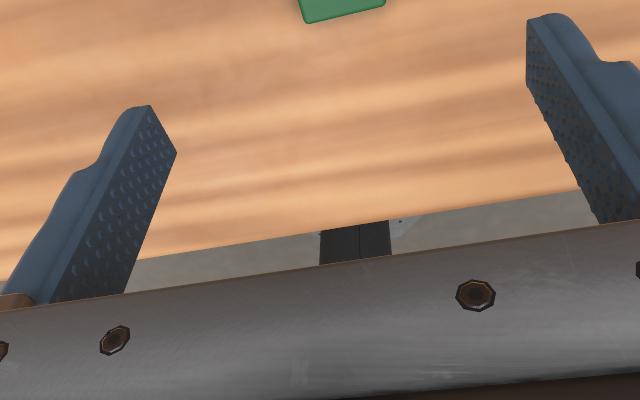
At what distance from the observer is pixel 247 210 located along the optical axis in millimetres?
381

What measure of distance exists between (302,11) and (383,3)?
42 mm

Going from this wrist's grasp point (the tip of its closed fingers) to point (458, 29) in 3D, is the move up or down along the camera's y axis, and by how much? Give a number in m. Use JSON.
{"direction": "up", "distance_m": 0.063}

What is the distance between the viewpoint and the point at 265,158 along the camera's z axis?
0.347 m

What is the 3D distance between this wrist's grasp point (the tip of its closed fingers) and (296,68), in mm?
157

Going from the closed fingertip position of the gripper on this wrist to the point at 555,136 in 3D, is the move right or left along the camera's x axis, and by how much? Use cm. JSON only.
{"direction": "right", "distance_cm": 5.4}

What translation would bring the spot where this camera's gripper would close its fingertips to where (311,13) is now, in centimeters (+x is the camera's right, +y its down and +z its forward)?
(-0.8, -6.6, 11.3)

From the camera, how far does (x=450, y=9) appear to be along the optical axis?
27.3 cm

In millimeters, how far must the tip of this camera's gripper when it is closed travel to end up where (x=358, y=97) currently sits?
165

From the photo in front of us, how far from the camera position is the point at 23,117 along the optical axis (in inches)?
13.00

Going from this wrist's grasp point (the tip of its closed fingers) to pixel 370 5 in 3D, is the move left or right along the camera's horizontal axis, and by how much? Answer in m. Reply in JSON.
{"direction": "right", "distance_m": 0.023}

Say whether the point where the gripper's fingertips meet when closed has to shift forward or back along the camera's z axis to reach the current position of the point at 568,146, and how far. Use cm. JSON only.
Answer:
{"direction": "back", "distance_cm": 3.7}

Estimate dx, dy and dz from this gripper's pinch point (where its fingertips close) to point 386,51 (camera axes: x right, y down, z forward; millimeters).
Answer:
(35, -54, 140)

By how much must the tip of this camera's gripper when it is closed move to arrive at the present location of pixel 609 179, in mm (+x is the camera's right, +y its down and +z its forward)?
(51, 28, -57)

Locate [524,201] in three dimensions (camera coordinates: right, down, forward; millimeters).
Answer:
(586, 4, 1436)

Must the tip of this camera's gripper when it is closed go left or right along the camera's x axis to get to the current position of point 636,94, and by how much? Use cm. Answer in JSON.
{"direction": "right", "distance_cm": 5.9}

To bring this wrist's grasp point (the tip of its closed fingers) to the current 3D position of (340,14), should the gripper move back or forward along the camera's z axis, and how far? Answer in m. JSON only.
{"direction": "forward", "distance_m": 0.113}

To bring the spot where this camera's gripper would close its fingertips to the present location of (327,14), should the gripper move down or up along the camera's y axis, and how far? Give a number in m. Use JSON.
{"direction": "up", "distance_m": 0.065}
